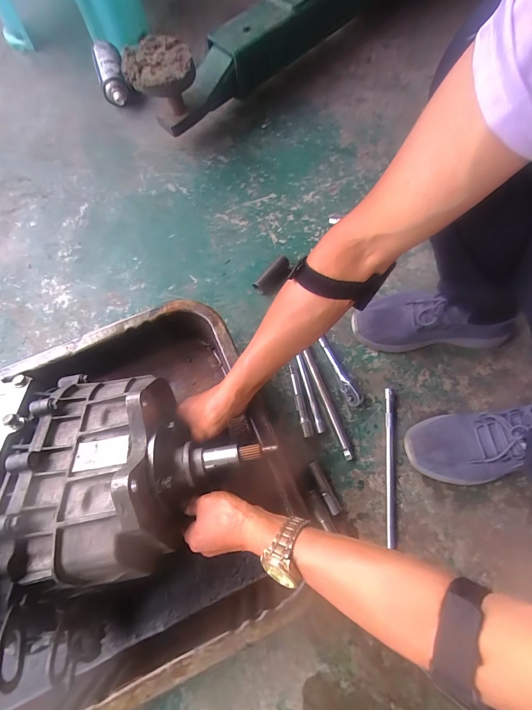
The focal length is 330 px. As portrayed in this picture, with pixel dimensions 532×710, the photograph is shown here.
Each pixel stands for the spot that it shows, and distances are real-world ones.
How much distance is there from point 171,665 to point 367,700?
0.27 metres

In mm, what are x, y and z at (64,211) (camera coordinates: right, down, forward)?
(-415, -295, 681)

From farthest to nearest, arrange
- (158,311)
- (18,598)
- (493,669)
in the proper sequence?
(158,311) > (18,598) > (493,669)

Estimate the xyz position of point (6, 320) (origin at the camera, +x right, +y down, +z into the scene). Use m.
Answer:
(-0.474, -0.063, 0.601)

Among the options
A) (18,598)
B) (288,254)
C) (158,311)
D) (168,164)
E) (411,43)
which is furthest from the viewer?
(411,43)

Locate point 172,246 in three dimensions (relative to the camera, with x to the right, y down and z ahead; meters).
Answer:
(-0.187, -0.216, 0.657)

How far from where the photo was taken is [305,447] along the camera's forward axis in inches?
20.76

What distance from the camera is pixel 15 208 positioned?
676 mm

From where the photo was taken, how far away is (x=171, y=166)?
0.71 metres

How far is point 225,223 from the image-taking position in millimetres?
670

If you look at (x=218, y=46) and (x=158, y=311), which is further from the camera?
(x=218, y=46)

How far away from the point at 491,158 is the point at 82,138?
2.588 feet

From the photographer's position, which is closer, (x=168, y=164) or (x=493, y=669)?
(x=493, y=669)

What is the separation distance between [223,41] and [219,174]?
0.23 m

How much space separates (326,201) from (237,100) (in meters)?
0.31

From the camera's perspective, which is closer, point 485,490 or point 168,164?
point 485,490

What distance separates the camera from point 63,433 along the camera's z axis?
1.289 feet

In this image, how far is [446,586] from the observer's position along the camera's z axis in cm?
23.4

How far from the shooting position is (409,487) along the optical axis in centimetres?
51.6

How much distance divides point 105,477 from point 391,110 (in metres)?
0.92

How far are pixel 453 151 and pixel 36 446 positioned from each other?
48.0 cm

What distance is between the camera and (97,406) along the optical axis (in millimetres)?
408

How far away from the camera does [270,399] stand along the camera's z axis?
1.835 ft
